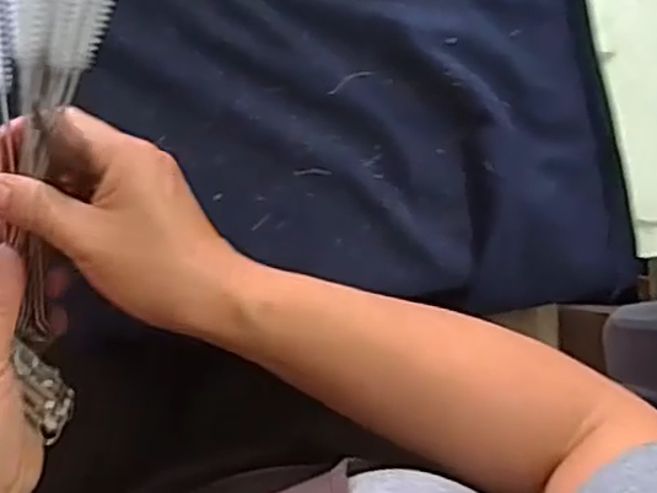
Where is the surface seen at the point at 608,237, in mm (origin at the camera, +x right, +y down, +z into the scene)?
(159, -6, 454)

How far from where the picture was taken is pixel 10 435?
0.34m

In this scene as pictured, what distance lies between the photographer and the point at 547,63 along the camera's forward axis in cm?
44.8

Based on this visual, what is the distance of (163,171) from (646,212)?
282mm

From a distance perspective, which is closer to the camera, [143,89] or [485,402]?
[485,402]

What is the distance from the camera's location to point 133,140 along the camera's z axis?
0.34m

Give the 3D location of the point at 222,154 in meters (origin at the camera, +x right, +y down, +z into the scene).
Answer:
(-0.058, -0.051, 0.425)

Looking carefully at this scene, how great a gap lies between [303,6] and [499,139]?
13.2 centimetres

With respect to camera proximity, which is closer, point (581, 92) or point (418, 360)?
point (418, 360)

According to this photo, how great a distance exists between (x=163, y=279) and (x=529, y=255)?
0.682ft

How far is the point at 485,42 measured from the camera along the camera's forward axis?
438 millimetres

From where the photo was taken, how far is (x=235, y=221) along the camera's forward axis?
428 millimetres

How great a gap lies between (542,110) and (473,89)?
0.04 m

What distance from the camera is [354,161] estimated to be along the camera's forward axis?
43.3cm

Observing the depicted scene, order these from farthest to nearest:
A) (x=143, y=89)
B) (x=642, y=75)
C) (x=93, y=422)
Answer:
(x=93, y=422)
(x=642, y=75)
(x=143, y=89)

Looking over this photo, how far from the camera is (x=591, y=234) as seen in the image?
45.2 cm

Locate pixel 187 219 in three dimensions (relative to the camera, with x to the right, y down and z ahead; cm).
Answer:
(-6.1, -1.2, 33.7)

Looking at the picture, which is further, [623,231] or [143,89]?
[623,231]

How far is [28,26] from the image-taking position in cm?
30.6

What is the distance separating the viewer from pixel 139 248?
1.073 ft

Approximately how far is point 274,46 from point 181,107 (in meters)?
0.06

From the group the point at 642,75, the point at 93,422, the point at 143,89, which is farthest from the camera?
the point at 93,422
